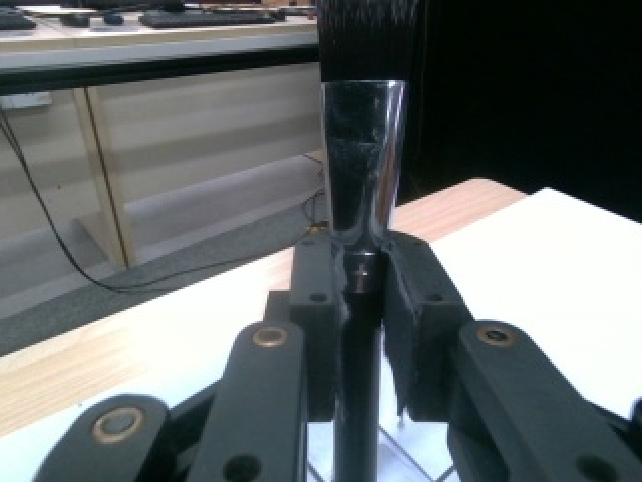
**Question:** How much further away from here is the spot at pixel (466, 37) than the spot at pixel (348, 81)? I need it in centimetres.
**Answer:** about 113.5 cm

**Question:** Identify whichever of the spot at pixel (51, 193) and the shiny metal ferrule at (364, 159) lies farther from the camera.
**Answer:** the spot at pixel (51, 193)

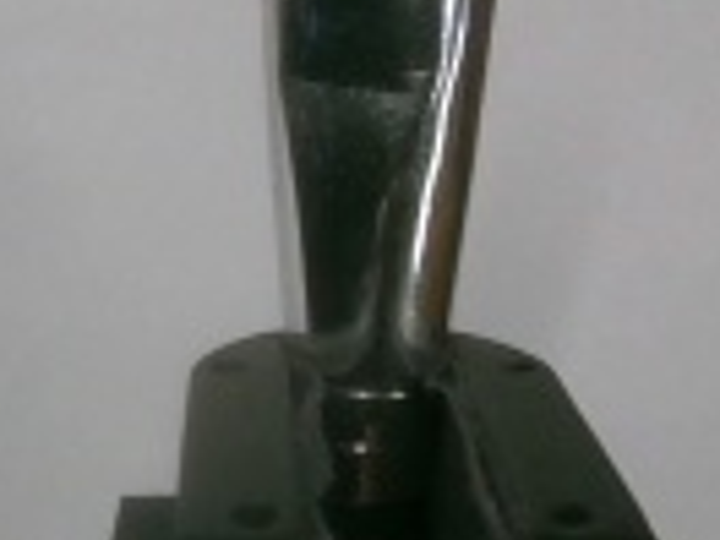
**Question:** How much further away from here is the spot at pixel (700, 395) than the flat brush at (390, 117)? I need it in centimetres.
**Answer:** about 13.1 cm

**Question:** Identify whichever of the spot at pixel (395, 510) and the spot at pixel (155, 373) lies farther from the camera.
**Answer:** the spot at pixel (155, 373)

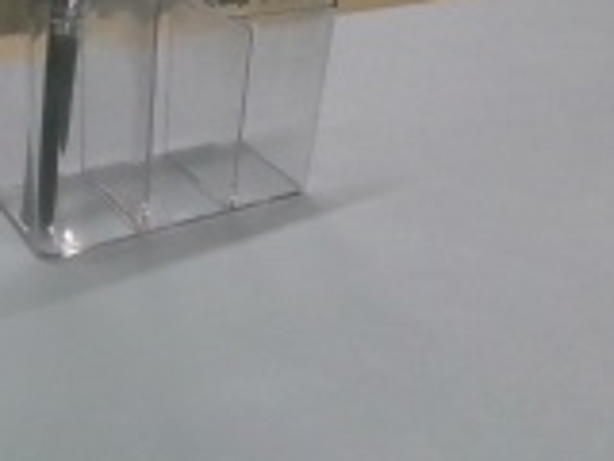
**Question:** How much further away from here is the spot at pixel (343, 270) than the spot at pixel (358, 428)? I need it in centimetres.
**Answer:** about 6.9 cm

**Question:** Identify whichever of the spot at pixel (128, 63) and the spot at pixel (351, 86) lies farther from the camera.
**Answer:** the spot at pixel (351, 86)

